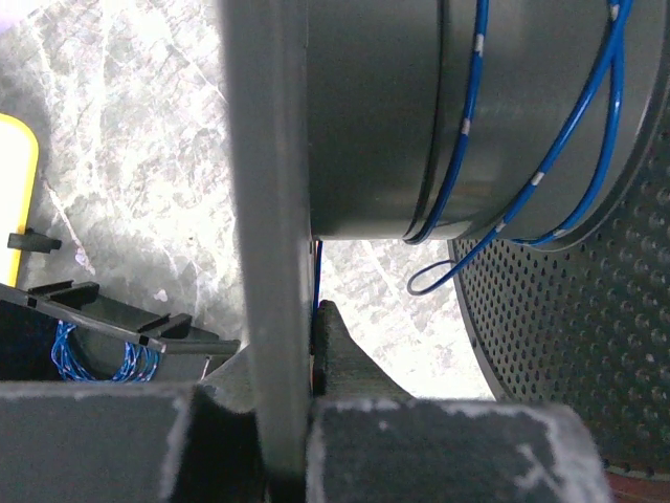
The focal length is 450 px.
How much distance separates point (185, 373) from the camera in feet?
1.313

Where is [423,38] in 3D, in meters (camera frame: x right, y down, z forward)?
(0.016, -0.039, 0.083)

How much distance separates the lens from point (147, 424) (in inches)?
1.28

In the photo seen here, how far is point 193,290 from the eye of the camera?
0.396 metres

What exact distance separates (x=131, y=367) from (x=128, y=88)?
9.59 inches

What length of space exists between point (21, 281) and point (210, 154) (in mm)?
214

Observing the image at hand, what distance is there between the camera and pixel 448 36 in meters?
0.083

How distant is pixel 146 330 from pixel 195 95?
0.198 metres

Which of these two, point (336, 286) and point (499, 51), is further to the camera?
point (336, 286)

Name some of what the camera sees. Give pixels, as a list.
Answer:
- spool [371, 126]
- cables [469, 112]

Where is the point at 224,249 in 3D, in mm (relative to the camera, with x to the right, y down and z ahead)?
(-96, -1, 391)

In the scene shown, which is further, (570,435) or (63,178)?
(63,178)

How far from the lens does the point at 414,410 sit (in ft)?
0.109

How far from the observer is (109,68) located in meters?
0.388

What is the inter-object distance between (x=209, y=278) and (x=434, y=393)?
0.713 feet

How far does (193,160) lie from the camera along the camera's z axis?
0.387 meters

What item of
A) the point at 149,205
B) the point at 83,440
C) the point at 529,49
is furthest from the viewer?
the point at 149,205

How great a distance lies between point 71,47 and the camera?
390 millimetres
